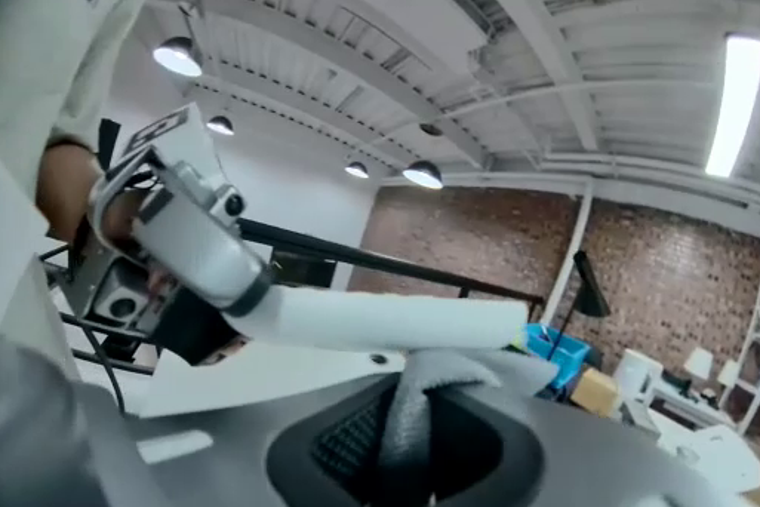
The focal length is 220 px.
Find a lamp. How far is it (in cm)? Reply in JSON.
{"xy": [424, 171], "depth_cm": 247.6}
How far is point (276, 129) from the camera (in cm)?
414.9
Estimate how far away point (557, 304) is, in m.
2.23
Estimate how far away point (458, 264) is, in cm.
359.4
